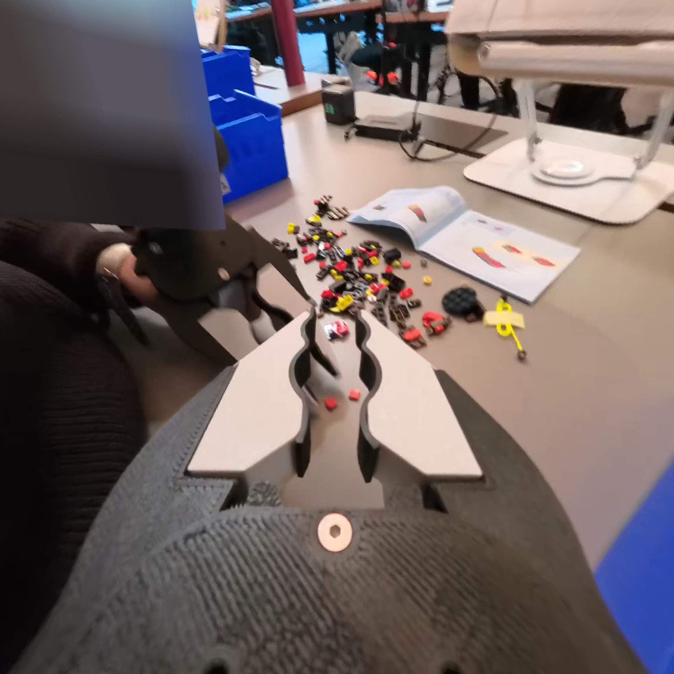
Question: depth from camera for the open booklet seen at <474, 237>
No need to be exact. Answer in a sentence.
Answer: The open booklet seen at <474, 237> sits 33 centimeters from the camera.

Question: Looking at this photo, what's the depth of the spot at <31, 620>? No need to be exact. Answer in a sentence.
Answer: The photo places the spot at <31, 620> at a depth of 14 centimeters.

Question: Let me know the depth of the spot at <347, 602>. No need to be exact. Answer in a sentence.
Answer: As far as I can tell, the spot at <347, 602> is 4 centimeters from the camera.

Question: what is distance of the spot at <349, 559> to the camera
No need to be exact. Answer in a sentence.
Answer: Relative to the camera, the spot at <349, 559> sits at a depth of 5 centimeters.

Question: Let me know the depth of the spot at <285, 489>. No need to be exact. Answer in a sentence.
Answer: The spot at <285, 489> appears at a camera distance of 20 centimeters.

Question: Nearer to camera: the spot at <255, 477>, or the spot at <657, 18>? Answer in a sentence.
Answer: Between the spot at <255, 477> and the spot at <657, 18>, the one closer to the camera is the spot at <255, 477>.

Question: Is the separation between the spot at <133, 365> and the camera under 17 centimeters?
Answer: no

Question: Measure how far the spot at <347, 602> and the open booklet seen at <474, 237> are from each other. No need to be exact. Answer in a sentence.
Answer: The distance of the spot at <347, 602> from the open booklet seen at <474, 237> is about 37 centimeters.

